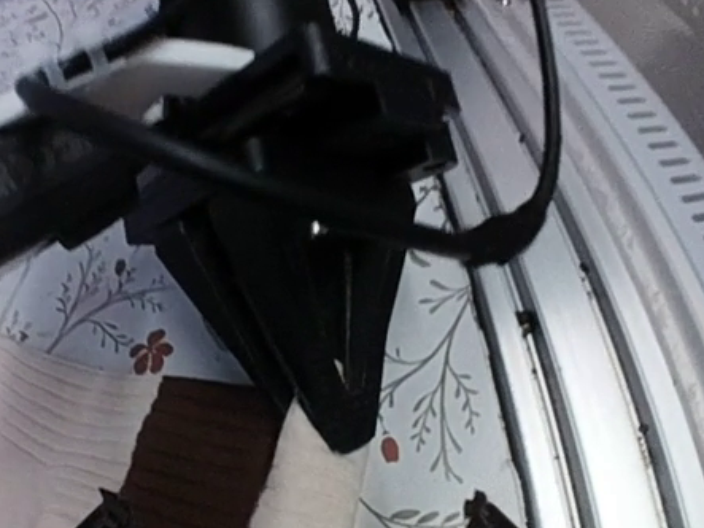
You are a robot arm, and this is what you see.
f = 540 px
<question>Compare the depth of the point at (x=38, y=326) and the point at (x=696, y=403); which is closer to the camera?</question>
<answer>It looks like the point at (x=696, y=403) is nearer.</answer>
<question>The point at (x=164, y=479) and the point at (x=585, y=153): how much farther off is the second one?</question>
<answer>I'd say 74 mm.</answer>
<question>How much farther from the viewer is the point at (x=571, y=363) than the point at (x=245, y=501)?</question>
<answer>The gap is 25 mm.</answer>
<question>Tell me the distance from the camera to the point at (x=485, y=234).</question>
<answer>About 95 mm.</answer>
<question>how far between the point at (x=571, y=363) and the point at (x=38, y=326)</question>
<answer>Somewhere around 210 mm.</answer>
